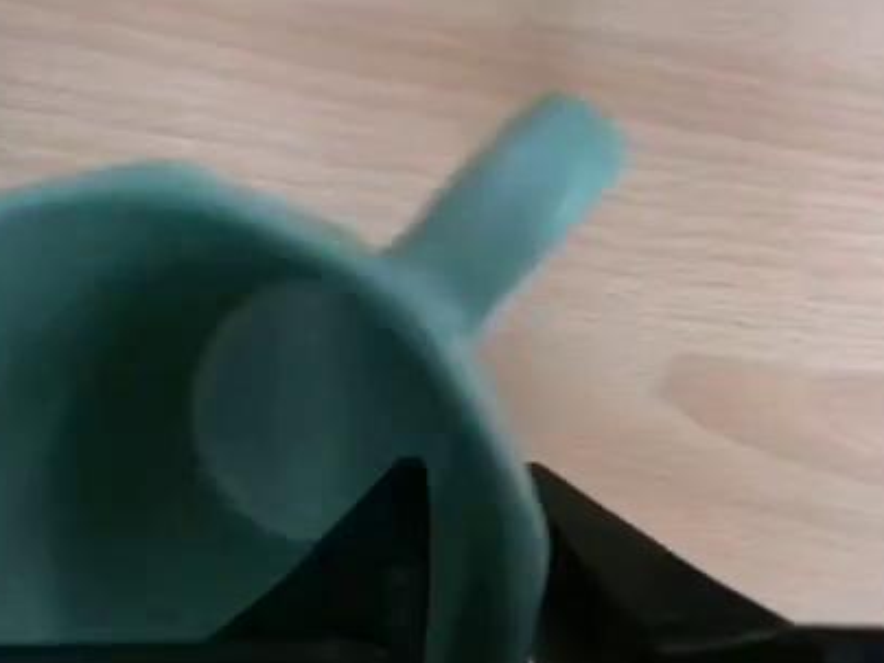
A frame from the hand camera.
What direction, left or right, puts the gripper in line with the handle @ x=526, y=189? right
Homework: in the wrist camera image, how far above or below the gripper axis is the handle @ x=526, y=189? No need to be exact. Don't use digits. four centimetres up
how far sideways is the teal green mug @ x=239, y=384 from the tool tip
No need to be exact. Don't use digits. five centimetres left
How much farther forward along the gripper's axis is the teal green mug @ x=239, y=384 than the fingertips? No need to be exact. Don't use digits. six centimetres
